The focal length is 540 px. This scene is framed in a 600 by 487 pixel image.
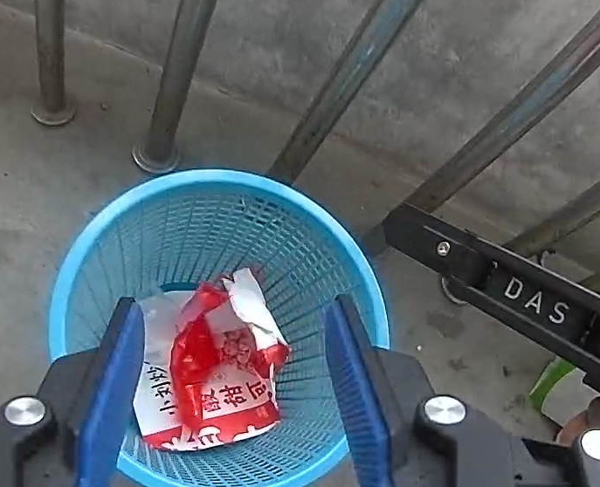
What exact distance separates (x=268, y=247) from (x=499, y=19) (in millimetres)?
328

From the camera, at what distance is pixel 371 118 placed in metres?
0.668

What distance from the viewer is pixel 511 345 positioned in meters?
0.733

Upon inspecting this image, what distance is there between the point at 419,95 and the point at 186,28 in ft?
1.004

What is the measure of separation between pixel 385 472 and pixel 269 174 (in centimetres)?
50.9

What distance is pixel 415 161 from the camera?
0.722 meters

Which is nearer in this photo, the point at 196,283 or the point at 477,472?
the point at 477,472

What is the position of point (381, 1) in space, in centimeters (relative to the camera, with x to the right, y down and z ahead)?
(6.5, -18.0, 37.3)

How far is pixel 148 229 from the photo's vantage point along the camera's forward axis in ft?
1.365

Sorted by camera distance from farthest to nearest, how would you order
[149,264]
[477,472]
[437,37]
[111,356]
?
[437,37] > [149,264] > [111,356] > [477,472]

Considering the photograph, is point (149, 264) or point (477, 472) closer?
point (477, 472)

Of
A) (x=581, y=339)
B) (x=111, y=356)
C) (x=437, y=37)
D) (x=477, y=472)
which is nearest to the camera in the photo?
(x=477, y=472)

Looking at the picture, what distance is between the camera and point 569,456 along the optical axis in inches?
3.06

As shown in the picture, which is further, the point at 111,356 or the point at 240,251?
the point at 240,251

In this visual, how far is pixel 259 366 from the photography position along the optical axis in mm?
477

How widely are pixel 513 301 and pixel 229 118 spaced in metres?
0.599

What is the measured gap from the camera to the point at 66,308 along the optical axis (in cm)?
34.0

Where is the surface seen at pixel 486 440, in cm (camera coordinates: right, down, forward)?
(2.9, 3.1, 7.7)

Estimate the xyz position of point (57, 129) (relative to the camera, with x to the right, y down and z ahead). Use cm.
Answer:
(-29.8, -13.7, 60.3)

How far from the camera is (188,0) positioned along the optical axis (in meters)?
0.396

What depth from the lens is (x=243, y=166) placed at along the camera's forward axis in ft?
2.229

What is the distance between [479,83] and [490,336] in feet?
1.159
